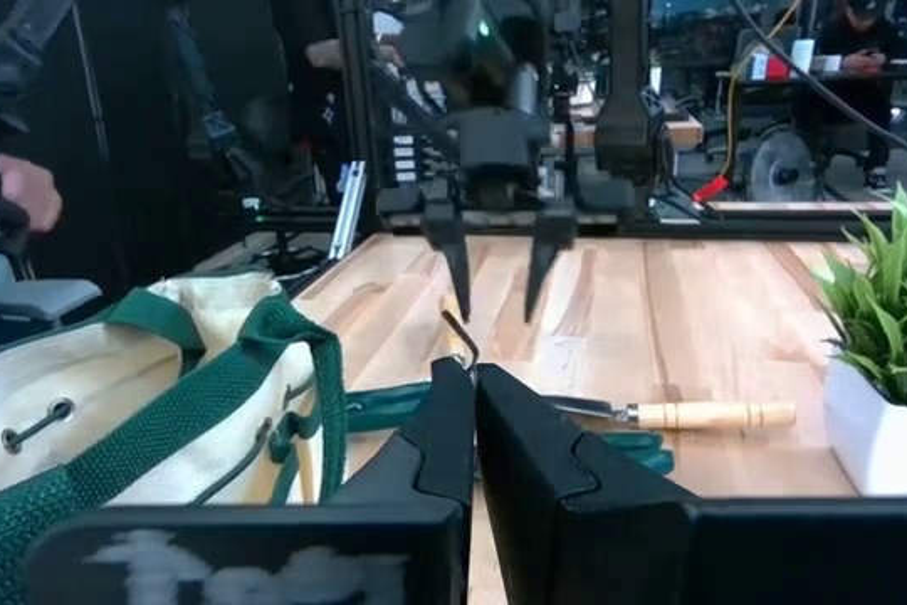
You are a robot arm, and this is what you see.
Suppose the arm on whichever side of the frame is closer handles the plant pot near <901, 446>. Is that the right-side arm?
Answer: Yes
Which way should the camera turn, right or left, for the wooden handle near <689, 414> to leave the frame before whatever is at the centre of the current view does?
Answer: Left
